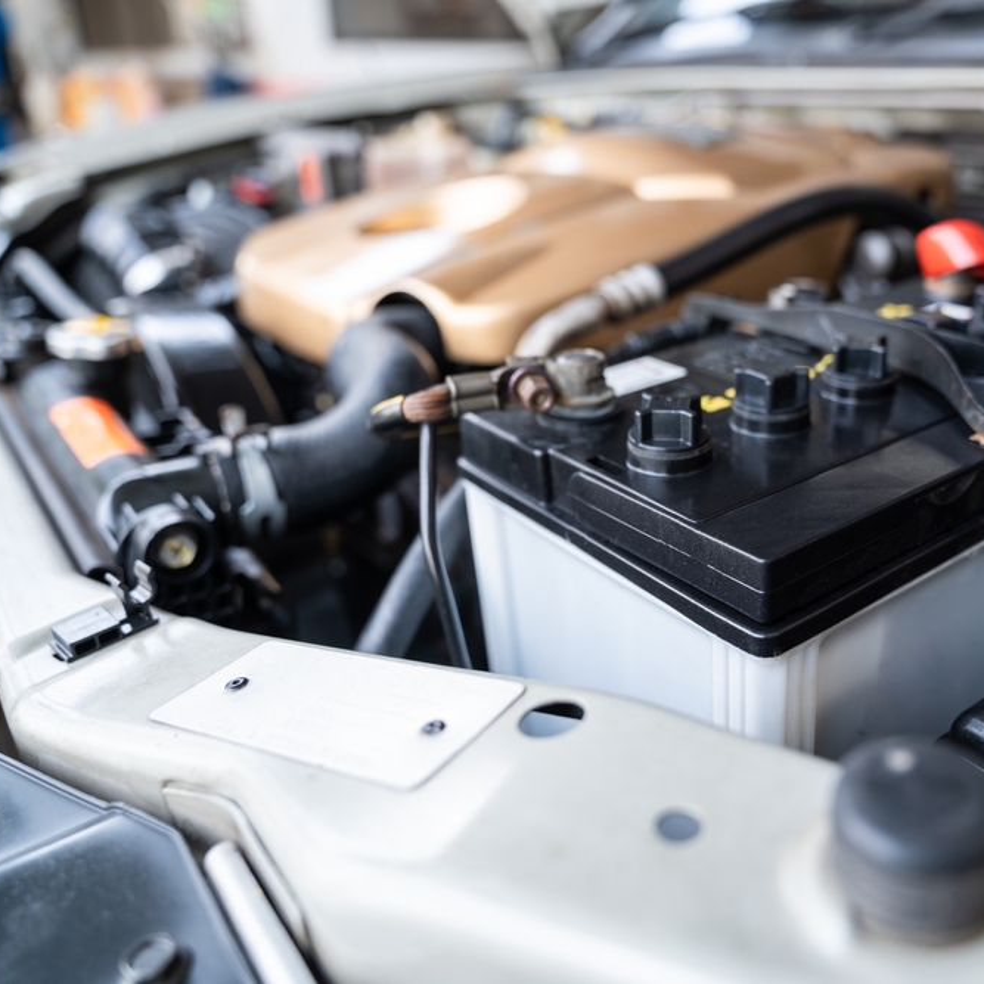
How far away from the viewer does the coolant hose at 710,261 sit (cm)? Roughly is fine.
That's 68 centimeters.

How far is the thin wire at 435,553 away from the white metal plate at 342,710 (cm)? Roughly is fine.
Roughly 16 centimeters in a straight line.

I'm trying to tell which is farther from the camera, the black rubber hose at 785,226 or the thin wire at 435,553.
The black rubber hose is more distant.

